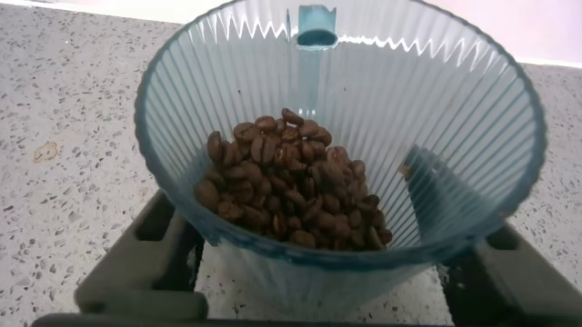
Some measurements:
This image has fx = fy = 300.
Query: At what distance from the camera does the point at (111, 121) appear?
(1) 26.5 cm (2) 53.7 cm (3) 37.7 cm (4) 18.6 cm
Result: (4) 18.6 cm
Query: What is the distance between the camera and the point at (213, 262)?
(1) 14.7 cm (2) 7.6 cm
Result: (1) 14.7 cm
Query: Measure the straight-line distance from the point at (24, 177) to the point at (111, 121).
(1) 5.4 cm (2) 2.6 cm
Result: (1) 5.4 cm
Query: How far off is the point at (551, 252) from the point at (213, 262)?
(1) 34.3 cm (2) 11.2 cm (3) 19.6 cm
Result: (3) 19.6 cm
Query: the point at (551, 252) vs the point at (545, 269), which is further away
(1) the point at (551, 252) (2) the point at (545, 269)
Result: (1) the point at (551, 252)
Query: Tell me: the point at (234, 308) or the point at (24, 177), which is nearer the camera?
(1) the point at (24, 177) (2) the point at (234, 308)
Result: (2) the point at (234, 308)
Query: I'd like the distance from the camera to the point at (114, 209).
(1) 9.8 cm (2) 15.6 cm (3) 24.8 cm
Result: (2) 15.6 cm
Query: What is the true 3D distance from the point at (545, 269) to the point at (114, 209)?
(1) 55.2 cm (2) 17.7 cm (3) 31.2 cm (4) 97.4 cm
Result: (2) 17.7 cm
